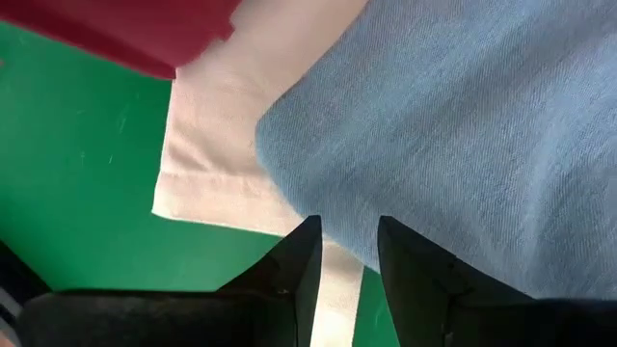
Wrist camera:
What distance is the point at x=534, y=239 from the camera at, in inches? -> Close to 5 inches.
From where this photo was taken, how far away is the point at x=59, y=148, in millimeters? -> Somewhere near 172 millimeters.
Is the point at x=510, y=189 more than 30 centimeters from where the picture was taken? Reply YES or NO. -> NO
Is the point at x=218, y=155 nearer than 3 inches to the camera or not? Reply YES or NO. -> NO
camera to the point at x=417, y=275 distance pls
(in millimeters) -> Looks like 71 millimeters.
